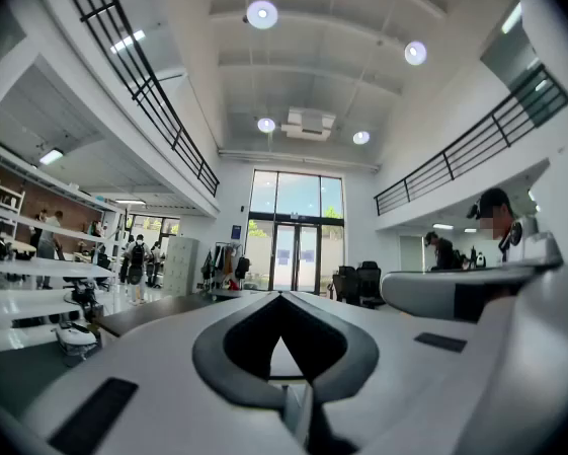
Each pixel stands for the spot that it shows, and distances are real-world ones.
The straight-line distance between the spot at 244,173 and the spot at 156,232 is 4.09 metres.
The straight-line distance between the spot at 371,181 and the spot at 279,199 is 3.91 metres.
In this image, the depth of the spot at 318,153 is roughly 5.54 metres.
